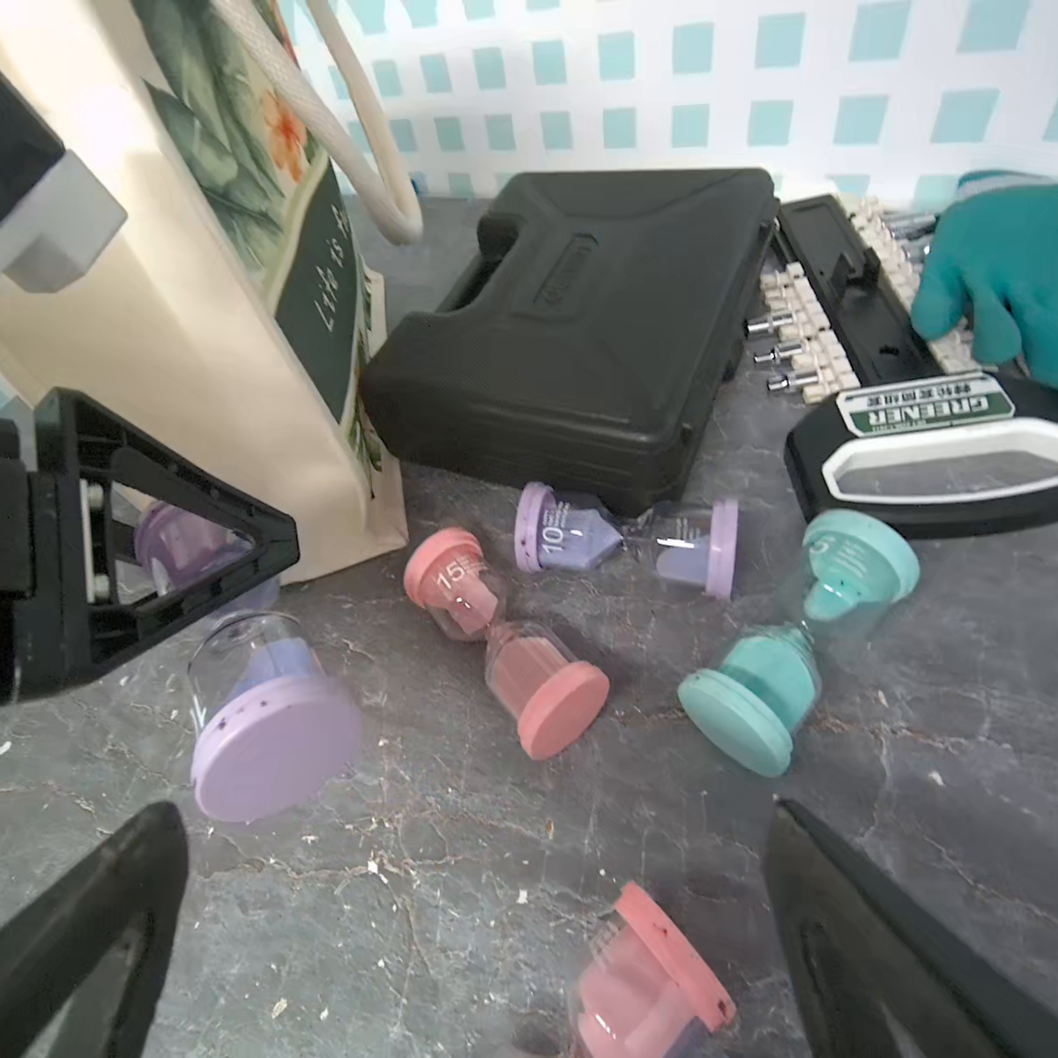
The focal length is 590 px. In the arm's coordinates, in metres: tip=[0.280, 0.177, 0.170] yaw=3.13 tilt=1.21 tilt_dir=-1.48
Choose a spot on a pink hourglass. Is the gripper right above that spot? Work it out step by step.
Pink hourglass: pixel (651, 979)
Spot straight below the gripper: (579, 968)
Error right in the image ~ 0.022 m
Error up in the image ~ -0.005 m
Image right, in the arm's axes = (cos(yaw), sin(yaw)) = (cos(3.13), sin(3.13)) = (-1.000, 0.012)
Image up, in the arm's axes = (-sin(yaw), cos(yaw)) = (-0.012, -1.000)
Move = error right * image right + error up * image up = 0.022 * (-1.000, 0.012) + (-0.005) * (-0.012, -1.000) = (-0.022, 0.005) m
New position = tip + move = (0.280, 0.177) + (-0.022, 0.005) = (0.258, 0.182) m
Distance to move = sqrt((-0.022)**2 + 0.005**2) = 0.023 m
Lined up (within 0.02 m)? 0.023 >= 0.02, so no
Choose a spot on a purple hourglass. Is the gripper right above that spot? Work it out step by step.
Purple hourglass: pixel (277, 752)
Spot straight below the gripper: (579, 968)
Error right in the image ~ -0.061 m
Error up in the image ~ 0.031 m
Image right, in the arm's axes = (cos(yaw), sin(yaw)) = (cos(3.13), sin(3.13)) = (-1.000, 0.012)
Image up, in the arm's axes = (-sin(yaw), cos(yaw)) = (-0.012, -1.000)
Move = error right * image right + error up * image up = -0.061 * (-1.000, 0.012) + 0.031 * (-0.012, -1.000) = (0.061, -0.032) m
New position = tip + move = (0.280, 0.177) + (0.061, -0.032) = (0.341, 0.145) m
Distance to move = sqrt(0.061**2 + (-0.032)**2) = 0.069 m
Lined up (within 0.02 m)? 0.069 >= 0.02, so no
